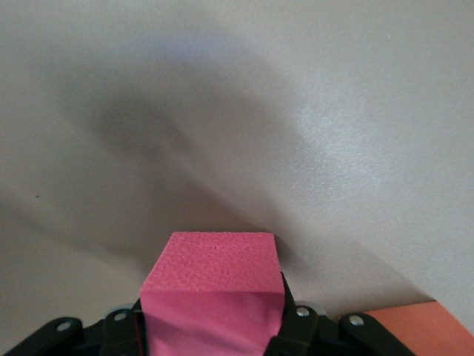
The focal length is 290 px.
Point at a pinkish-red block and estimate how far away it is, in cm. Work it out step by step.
Location: (212, 291)
Edges: (141, 294), (284, 294)
Apparent span = 284 − 141 = 143 px
Actual span ≈ 5.5 cm
Distance from the camera = focal length × actual span / apparent span = 290 × 5.5 / 143 = 11.2 cm
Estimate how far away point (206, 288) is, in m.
0.110
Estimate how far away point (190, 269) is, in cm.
12.3
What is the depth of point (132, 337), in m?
0.094
